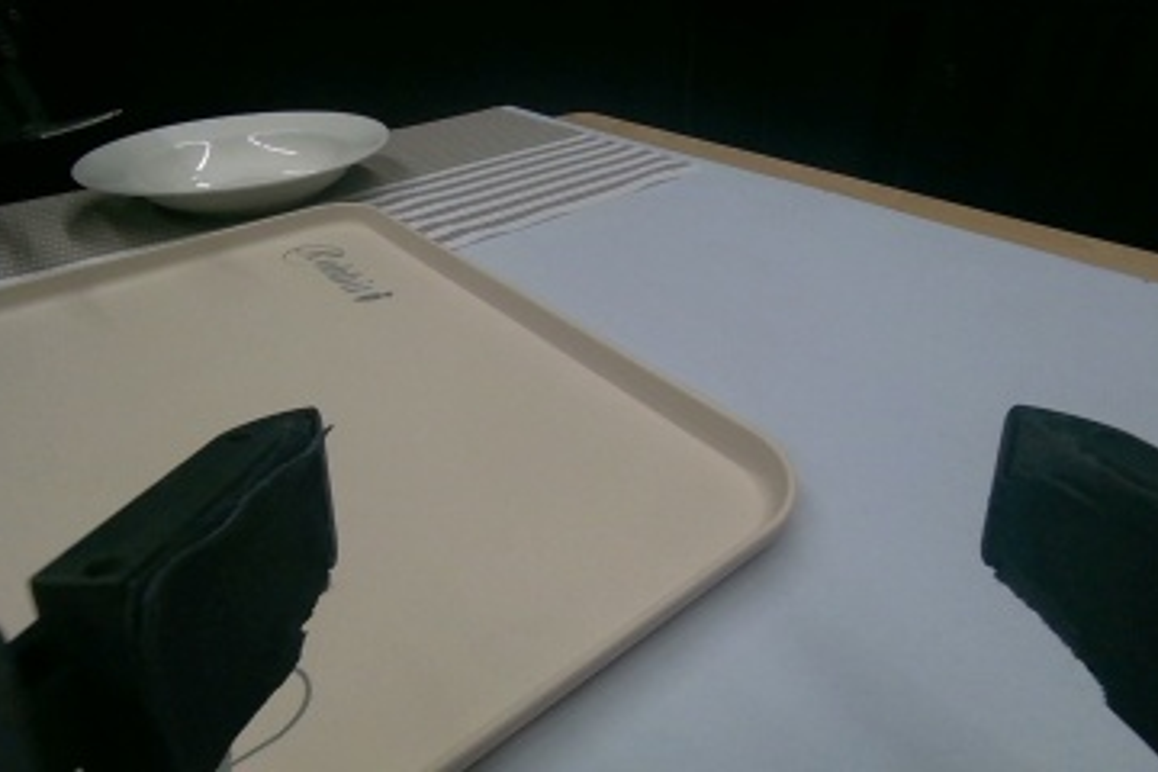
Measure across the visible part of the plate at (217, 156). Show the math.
Actual size: about 19.6 cm
Opposite edges: (75, 177), (373, 152)
Size in pixels = sqrt((373 - 75)^2 + (177 - 152)^2) = 299 px
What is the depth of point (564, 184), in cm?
52.7
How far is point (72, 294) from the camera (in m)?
0.38
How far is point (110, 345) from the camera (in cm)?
33.5
